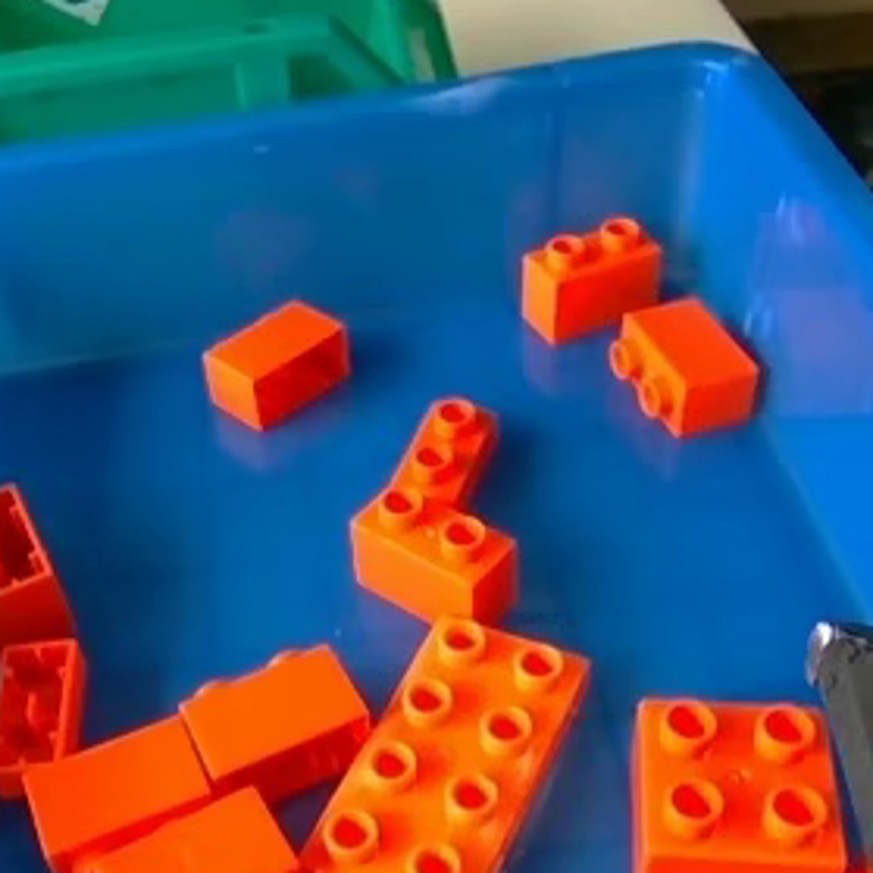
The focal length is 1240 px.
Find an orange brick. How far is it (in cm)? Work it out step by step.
Position in the image: (427, 811)
Endpoints: (372, 736), (526, 813)
Apparent size = sqrt((526 - 372)**2 + (813 - 736)**2) = 172 px
Physical size ~ 2.9 cm
Depth = focal length * physical size / apparent size = 1240 * 2.9 / 172 = 20.9 cm
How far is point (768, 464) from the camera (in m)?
0.266
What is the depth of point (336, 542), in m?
0.264
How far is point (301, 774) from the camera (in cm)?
21.5
